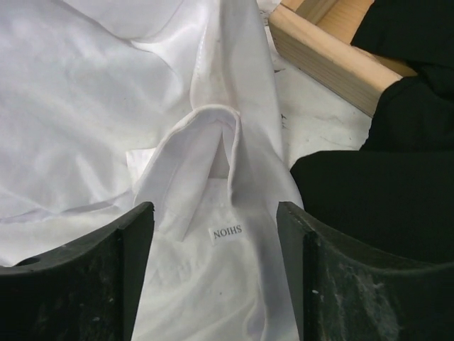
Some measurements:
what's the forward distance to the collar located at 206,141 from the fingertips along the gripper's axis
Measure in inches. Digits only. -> 2.9
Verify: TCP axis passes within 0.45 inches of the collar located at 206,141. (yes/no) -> no
